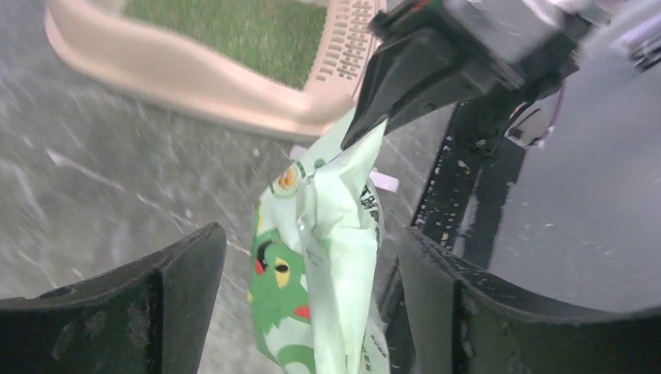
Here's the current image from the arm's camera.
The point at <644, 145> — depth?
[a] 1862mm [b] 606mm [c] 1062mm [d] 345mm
b

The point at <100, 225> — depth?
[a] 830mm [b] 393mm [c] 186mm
b

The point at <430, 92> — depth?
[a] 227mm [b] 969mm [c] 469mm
a

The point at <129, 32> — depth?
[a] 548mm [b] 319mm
b

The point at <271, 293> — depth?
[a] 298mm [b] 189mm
a

